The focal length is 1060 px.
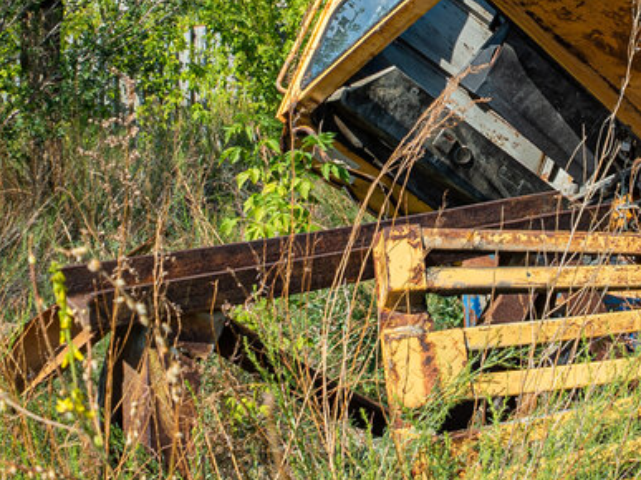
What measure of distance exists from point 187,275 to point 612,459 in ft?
3.88

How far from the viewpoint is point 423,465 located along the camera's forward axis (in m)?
2.48

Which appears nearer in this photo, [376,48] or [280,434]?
[280,434]

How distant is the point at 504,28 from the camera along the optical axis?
4.49 metres

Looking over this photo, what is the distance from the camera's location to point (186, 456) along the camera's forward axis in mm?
2469

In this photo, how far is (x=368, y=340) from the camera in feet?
12.8

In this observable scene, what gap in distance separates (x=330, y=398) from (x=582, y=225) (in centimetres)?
186

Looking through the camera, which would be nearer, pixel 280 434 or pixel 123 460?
pixel 123 460

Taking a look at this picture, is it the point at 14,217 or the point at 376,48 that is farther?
the point at 14,217

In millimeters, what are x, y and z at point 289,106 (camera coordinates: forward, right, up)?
(5381, -135, 662)

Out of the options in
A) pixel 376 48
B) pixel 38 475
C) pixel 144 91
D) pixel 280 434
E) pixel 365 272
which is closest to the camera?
pixel 38 475

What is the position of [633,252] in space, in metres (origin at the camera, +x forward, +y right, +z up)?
(2.86, 0.87, -0.04)

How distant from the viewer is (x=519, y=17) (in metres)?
4.39

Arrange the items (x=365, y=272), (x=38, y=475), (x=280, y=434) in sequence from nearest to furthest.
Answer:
(x=38, y=475)
(x=280, y=434)
(x=365, y=272)

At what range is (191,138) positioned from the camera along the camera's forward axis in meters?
9.19

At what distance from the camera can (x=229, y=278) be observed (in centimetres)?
292

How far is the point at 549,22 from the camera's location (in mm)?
4331

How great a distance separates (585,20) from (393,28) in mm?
888

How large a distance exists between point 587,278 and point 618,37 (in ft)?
5.81

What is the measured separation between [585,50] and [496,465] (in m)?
2.44

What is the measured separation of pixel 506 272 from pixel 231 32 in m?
6.16

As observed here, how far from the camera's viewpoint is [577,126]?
4.70 meters

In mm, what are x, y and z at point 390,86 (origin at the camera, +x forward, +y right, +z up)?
(4908, 328, 705)
